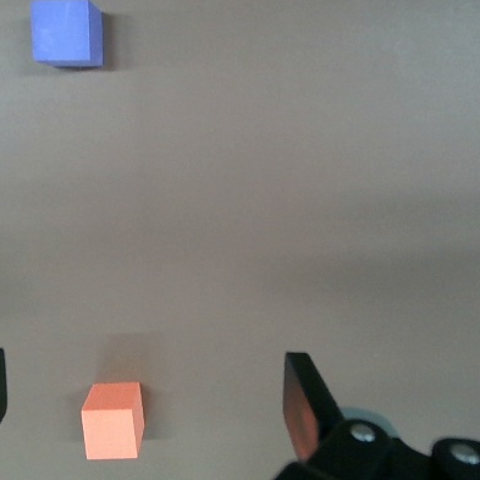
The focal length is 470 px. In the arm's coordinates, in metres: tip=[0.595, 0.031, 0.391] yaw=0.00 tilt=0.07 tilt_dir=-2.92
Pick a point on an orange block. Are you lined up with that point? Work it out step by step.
Orange block: pixel (112, 419)
Where the gripper would land: (189, 196)
Offset right in the image ≈ -0.089 m
Offset up in the image ≈ -0.251 m
Image right, in the arm's axes = (cos(yaw), sin(yaw)) = (cos(0.00), sin(0.00)) = (1.000, 0.000)
Image up, in the arm's axes = (-sin(yaw), cos(yaw)) = (0.000, 1.000)
Move = offset right × image right + offset up × image up = -0.089 × (1.000, 0.000) + (-0.251) × (0.000, 1.000) = (-0.089, -0.251) m
New position = tip + move = (0.595, 0.031) + (-0.089, -0.251) = (0.506, -0.220) m
Distance to move = √((-0.089)² + (-0.251)²) = 0.266 m
Lined up (within 0.02 m)? 0.266 ≥ 0.02, so no
